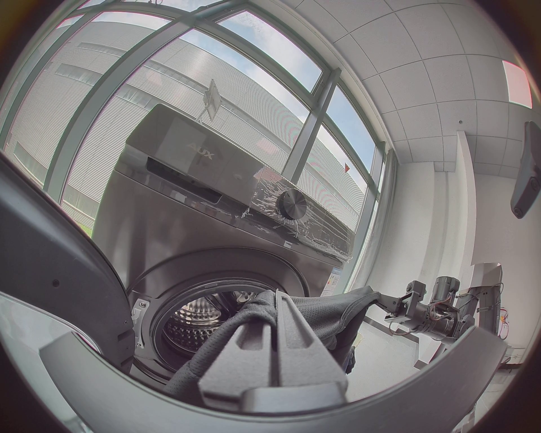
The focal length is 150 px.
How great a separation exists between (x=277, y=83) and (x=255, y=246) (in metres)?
1.533

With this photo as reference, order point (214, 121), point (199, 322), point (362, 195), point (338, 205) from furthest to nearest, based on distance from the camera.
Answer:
point (362, 195), point (338, 205), point (214, 121), point (199, 322)

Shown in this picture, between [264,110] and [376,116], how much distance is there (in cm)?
181.7

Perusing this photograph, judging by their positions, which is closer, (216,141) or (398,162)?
(216,141)

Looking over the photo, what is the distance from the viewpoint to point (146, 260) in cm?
18.0

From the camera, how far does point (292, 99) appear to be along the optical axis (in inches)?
46.11

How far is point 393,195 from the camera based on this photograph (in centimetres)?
204.2

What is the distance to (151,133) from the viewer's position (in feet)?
0.511

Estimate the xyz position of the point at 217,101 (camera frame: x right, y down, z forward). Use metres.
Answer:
(-0.386, -0.839, 0.862)

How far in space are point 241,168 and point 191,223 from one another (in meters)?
0.118

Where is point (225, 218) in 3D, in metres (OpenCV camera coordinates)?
(-0.073, 0.004, 0.233)

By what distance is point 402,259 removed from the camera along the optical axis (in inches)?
66.01

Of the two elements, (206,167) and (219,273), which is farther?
(219,273)

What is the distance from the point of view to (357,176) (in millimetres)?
1787

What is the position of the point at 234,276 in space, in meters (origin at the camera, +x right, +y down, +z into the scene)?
(-0.068, 0.116, 0.262)

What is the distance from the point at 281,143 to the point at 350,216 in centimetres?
133.1

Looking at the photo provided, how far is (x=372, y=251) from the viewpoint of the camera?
1.801 metres

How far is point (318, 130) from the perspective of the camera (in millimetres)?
1184

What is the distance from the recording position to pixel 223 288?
24.6 cm

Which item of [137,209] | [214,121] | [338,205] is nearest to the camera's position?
[137,209]

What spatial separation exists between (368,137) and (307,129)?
58.06 inches

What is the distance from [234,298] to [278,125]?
4.274 feet

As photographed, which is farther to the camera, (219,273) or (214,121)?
(214,121)
